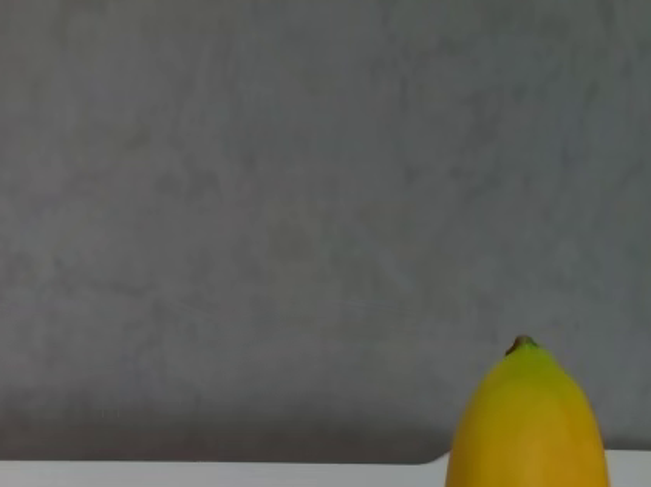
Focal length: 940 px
<question>Give the depth of the grey wall @ [286, 135] relative to the camera.</question>
<answer>0.523 m.</answer>
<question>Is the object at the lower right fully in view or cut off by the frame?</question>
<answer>Cut off at the bottom</answer>
<question>Could you work out the distance between pixel [180, 237] and the grey wall @ [286, 135]?</question>
<answer>0.085 m.</answer>
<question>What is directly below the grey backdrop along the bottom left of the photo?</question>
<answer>A white surface</answer>
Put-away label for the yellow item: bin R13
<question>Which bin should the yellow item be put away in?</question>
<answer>The yellow item should go in bin R13.</answer>
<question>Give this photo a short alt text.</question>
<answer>Yellow fruit-like object before a grey backdrop</answer>
